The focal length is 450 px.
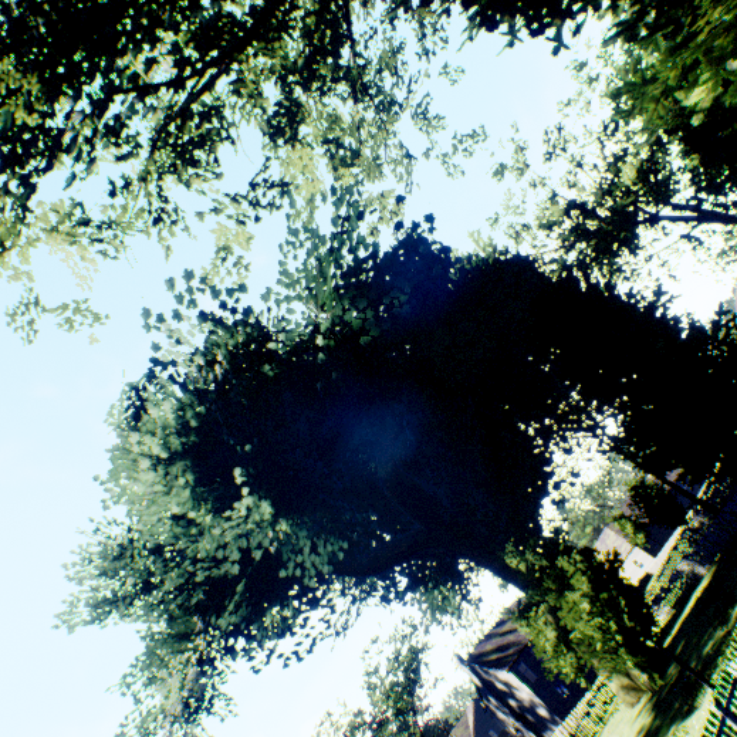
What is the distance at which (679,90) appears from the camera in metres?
9.56

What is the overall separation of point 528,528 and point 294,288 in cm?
2790

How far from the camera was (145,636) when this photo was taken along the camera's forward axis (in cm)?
2695

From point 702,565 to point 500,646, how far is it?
30983mm

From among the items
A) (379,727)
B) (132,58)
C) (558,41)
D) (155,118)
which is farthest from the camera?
(379,727)

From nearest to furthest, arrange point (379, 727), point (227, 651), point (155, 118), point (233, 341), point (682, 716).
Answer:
point (155, 118) < point (682, 716) < point (233, 341) < point (227, 651) < point (379, 727)

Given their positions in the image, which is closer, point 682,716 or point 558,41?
point 558,41

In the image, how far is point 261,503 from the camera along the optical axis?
1887 cm

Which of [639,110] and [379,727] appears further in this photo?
[379,727]

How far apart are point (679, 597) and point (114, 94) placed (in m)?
36.3

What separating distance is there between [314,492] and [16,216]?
53.1 ft

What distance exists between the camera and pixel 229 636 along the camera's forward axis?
31314mm

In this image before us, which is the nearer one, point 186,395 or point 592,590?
point 592,590

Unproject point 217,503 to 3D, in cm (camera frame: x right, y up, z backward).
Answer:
(-665, -605, -2083)

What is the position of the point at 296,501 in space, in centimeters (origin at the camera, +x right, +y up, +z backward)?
(-322, -609, -2095)

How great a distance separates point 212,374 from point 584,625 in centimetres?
2007

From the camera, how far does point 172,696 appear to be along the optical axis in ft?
85.2

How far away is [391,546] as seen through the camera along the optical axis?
28.0 meters

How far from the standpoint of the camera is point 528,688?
152 ft

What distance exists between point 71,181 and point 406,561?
3649 cm

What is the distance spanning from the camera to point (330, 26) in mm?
4848

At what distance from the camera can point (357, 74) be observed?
41.1ft

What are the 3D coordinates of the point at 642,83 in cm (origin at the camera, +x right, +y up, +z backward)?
(608, 631, -966)
